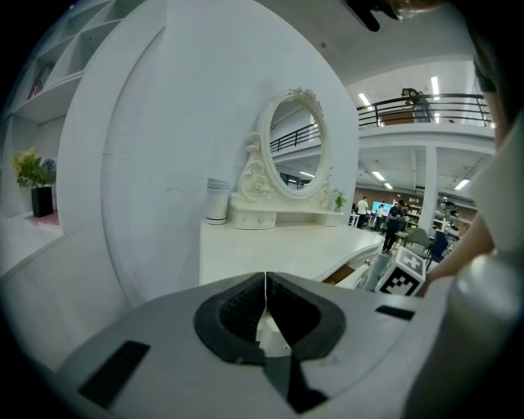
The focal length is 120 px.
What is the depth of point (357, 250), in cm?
38.3
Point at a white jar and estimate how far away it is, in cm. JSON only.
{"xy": [217, 200], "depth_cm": 46.1}
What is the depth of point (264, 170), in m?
0.58
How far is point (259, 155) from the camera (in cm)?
55.1
